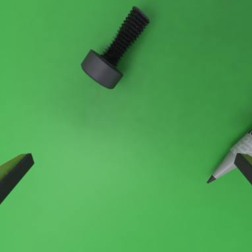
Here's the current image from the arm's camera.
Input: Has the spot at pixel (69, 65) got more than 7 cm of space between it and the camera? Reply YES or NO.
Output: YES.
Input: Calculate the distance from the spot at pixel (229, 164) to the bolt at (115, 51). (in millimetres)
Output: 100
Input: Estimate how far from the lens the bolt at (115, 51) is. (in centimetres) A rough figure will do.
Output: 9
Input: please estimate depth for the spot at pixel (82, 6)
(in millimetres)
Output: 104
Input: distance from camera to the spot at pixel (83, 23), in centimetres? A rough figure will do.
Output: 11
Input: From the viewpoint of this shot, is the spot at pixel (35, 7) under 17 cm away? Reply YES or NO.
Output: YES.
